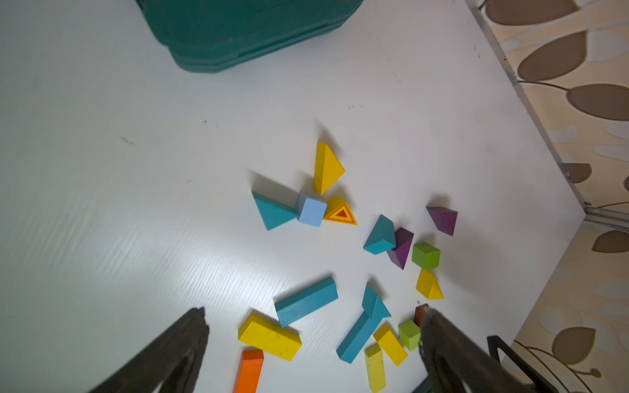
- Looking down the gripper's axis, how far ahead of the tips is the long orange block at (252, 358)?
1: 11.1 centimeters
2: 108.2 centimeters
3: 23.7 centimeters
4: 50.7 centimeters
- 1
- How far to the side of the end effector does the long yellow block at (260, 333) lie?
1: 7.0 centimeters right
2: 7.0 centimeters left
- 2
- How far does the hand need to go straight ahead to be even with the long yellow block at (260, 333)?
1: 12.1 centimeters
2: 7.7 centimeters
3: 19.2 centimeters
- 1
- left or right for the long orange block at (252, 358)
1: left
2: right
- 1
